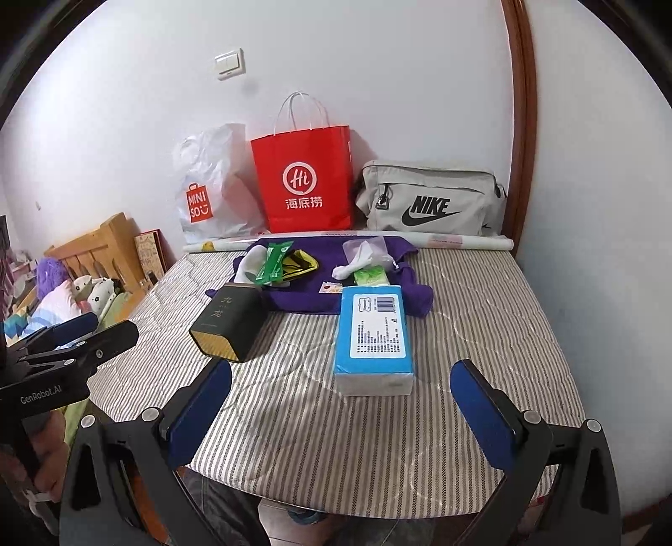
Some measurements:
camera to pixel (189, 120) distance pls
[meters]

It's 0.581 meters away.

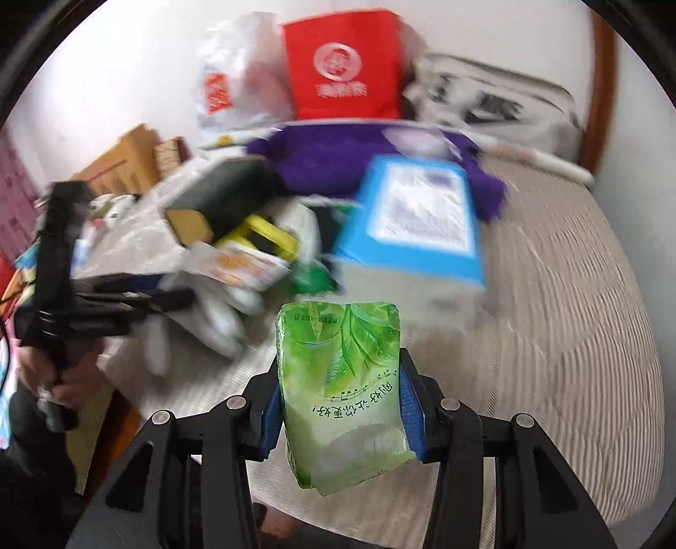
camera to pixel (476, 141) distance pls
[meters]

It's 0.356 meters away.

